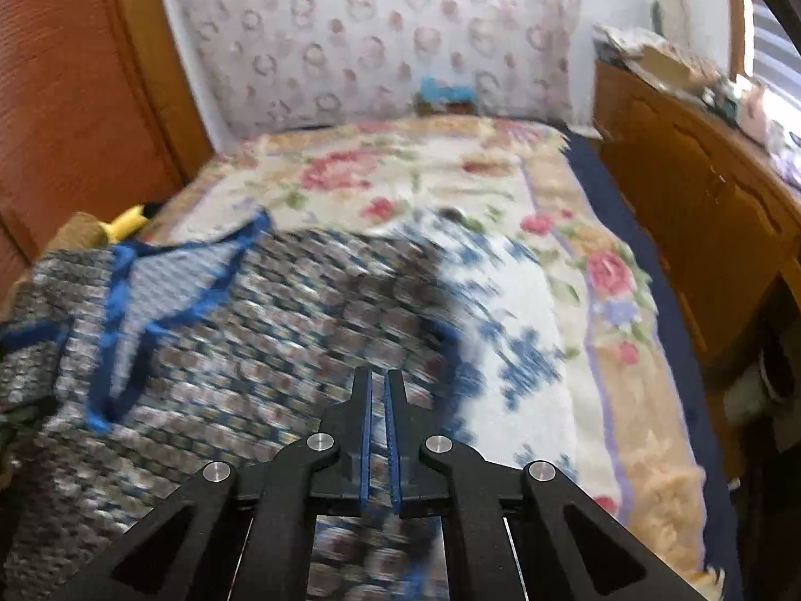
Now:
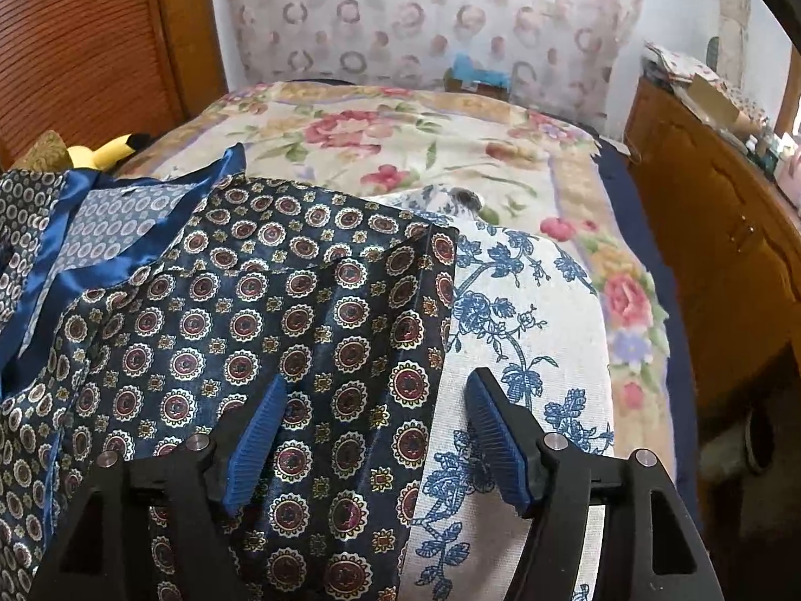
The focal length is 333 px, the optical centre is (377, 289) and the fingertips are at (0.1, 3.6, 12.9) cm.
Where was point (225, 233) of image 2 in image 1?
[276, 274]
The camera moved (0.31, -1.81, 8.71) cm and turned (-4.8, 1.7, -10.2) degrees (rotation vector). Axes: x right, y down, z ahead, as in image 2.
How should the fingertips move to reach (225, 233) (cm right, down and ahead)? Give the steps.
Same point in image 1: (276, 274)
Lens distortion: too large to triangulate
Depth by eye ≈ 15.3 cm
Right of the camera ≈ -7.6 cm
Down from the camera ≈ -2.8 cm
Offset = (right, down, depth) − fingertips = (-7.6, -2.8, 15.3) − (0.1, 3.6, 12.9) = (-7.7, -6.4, 2.4) cm
Is that point where the fingertips would close? no
